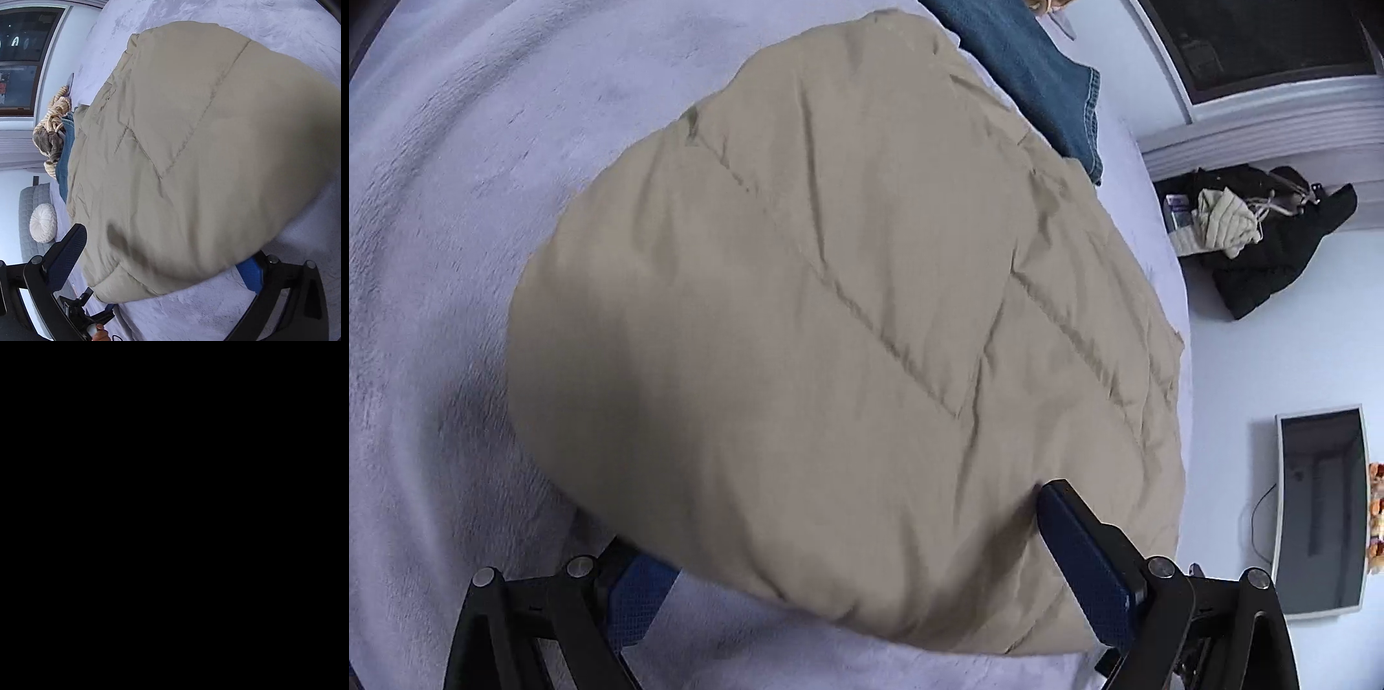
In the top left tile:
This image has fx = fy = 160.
Relative to the camera, pixel (x=153, y=302) sits at a depth of 16.3 centimeters.
Between pixel (x=103, y=66) and pixel (x=78, y=97), the object deeper in the scene is pixel (x=78, y=97).
The estimated depth of pixel (x=215, y=293) from the camera is 10.5 centimeters.
